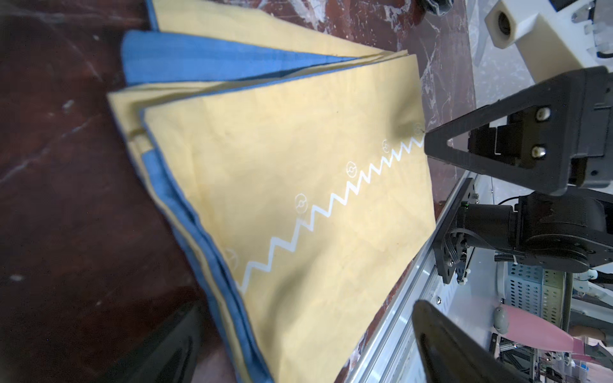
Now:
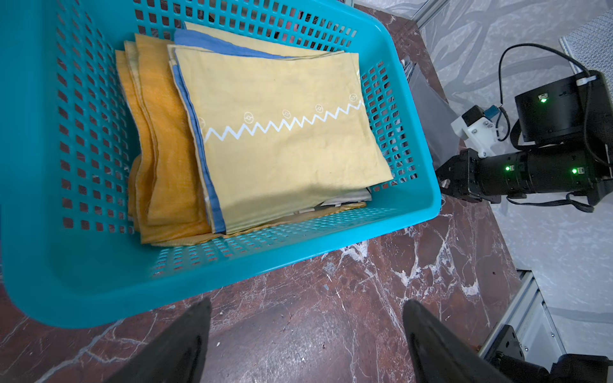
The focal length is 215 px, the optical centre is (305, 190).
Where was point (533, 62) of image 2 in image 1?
out of view
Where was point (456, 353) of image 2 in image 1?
on the gripper
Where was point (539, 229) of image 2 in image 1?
[510, 77]
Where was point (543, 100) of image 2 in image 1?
moved
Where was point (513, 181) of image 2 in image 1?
moved
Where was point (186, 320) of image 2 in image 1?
on the gripper
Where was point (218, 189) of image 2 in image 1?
out of view
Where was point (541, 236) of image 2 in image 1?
[509, 87]
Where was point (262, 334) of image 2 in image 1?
out of view
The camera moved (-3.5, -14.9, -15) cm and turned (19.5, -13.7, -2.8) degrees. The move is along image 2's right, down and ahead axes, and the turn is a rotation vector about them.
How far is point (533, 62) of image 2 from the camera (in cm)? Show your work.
Same point in image 1: out of view, so can't triangulate
Depth ≈ 49.4 cm
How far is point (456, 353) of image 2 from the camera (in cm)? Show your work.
Same point in image 1: it moves with the camera, so can't triangulate
Depth ≈ 6.4 cm
